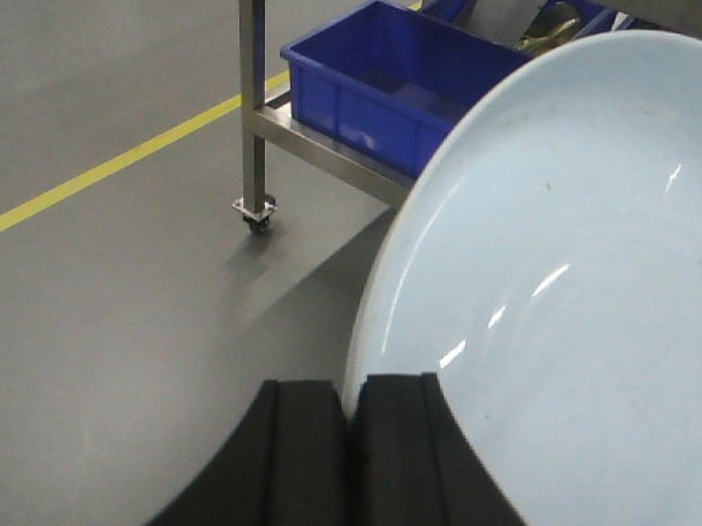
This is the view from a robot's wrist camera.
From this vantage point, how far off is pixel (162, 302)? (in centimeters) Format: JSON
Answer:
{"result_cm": 149}
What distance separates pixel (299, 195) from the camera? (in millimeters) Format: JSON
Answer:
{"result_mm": 1808}
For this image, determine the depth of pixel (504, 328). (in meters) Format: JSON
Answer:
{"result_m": 0.16}
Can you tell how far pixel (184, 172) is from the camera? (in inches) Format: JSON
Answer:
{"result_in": 72}
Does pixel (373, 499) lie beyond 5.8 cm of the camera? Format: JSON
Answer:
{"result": true}
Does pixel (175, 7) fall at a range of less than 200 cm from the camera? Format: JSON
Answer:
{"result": false}
